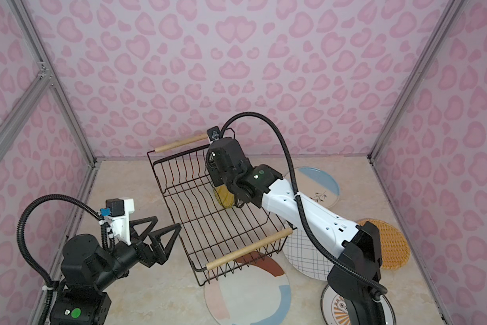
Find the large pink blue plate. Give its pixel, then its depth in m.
(250, 295), 0.874 m
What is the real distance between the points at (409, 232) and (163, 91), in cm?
100.4
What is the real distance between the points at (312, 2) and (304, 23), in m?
0.058
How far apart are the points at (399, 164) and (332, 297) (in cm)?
59.4
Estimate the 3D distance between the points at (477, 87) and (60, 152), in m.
1.287
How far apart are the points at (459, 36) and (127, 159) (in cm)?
117.6
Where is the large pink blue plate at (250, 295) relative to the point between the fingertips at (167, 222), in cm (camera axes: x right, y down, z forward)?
20.9, 24.5, 20.8
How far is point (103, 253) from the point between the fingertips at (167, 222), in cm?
16.4
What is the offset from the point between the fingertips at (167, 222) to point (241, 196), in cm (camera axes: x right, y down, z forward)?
16.2, -5.9, -4.3
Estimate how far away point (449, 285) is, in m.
0.886
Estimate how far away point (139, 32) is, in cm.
89.0
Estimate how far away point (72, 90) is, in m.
1.019
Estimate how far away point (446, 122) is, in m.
0.894
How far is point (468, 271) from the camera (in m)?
0.821
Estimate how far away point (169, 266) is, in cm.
92.9
